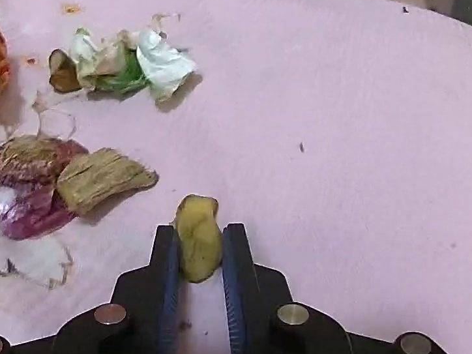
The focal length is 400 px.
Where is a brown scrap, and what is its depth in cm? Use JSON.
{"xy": [105, 173], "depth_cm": 13.5}
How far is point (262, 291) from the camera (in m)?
0.09
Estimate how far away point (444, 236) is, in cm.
10.5
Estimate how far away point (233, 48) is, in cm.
18.5
